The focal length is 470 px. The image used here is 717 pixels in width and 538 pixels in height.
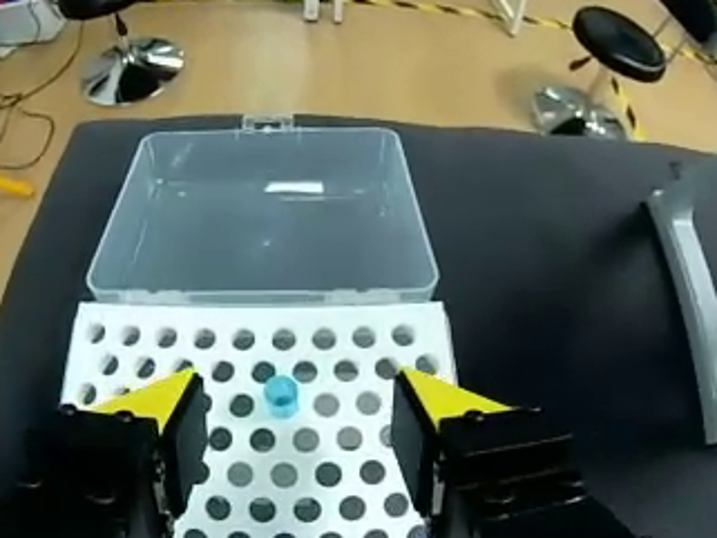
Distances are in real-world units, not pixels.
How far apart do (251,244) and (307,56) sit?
1.44 m

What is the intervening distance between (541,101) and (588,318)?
1408 mm

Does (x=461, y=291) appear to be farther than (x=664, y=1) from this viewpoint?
No

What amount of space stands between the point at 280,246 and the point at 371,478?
0.12 meters

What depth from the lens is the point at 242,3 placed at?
1.62 meters

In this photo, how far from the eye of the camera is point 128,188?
194 millimetres

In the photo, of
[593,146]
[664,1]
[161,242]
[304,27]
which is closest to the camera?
[161,242]

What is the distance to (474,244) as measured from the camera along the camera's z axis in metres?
0.26

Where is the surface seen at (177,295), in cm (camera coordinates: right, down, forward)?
(-6.2, 1.0, 15.6)

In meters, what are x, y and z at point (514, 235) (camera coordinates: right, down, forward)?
(0.089, -0.017, 0.260)

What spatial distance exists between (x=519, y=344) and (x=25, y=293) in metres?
0.26

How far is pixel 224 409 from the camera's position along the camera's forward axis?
13.8cm

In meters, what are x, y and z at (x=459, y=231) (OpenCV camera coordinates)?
(0.056, -0.020, 0.258)

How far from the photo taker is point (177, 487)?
0.288 feet

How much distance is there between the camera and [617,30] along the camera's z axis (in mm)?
1106

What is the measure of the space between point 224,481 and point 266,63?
1.53 metres

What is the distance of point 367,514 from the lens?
0.13 meters

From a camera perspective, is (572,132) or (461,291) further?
(572,132)

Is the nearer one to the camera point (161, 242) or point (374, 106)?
point (161, 242)

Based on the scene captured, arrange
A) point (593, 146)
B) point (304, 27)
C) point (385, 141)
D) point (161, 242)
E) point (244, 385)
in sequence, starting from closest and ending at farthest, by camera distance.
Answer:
point (244, 385)
point (161, 242)
point (385, 141)
point (593, 146)
point (304, 27)

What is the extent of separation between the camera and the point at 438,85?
4.786 feet

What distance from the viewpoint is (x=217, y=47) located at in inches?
58.00

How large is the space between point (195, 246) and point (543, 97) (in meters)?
1.50
